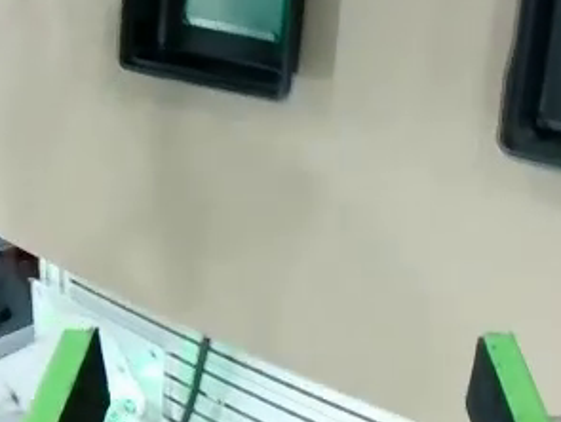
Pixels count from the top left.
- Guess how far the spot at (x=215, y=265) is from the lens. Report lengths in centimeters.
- 47.4cm
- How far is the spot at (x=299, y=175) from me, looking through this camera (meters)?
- 0.417m
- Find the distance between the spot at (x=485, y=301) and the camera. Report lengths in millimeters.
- 364mm
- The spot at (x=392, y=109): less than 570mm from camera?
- yes
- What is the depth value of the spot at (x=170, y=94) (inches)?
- 18.2in
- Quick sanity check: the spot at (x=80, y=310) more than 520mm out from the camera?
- yes
